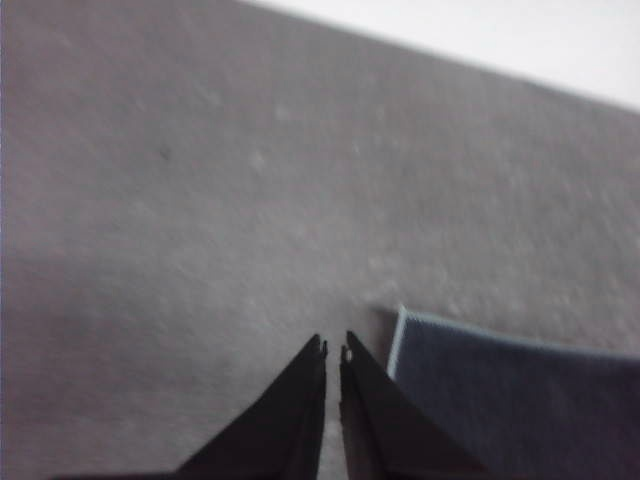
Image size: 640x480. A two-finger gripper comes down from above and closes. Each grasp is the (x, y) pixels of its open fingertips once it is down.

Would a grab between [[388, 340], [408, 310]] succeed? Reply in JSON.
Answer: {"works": false, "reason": "slips"}

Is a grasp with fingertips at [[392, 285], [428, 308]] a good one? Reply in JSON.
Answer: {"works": false, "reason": "misses"}

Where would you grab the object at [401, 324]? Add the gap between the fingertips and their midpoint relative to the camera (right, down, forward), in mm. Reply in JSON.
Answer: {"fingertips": [[380, 321], [415, 336]], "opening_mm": 30, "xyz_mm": [50, 70, 351]}

